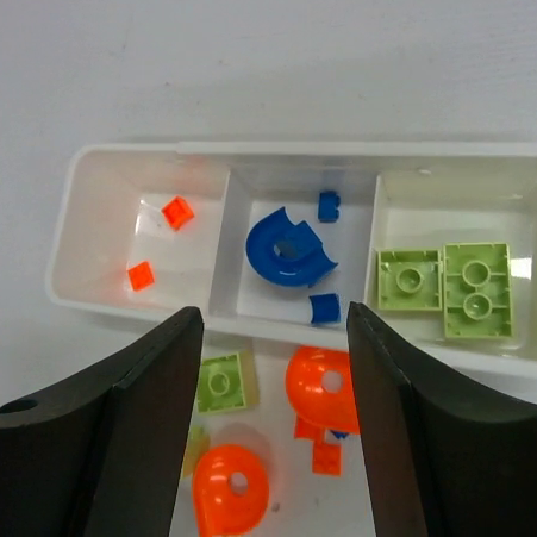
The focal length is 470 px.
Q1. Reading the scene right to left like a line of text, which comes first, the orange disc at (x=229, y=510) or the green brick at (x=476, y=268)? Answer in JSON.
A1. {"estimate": "the green brick"}

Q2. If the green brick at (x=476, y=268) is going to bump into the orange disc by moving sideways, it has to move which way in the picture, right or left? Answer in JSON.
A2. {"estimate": "left"}

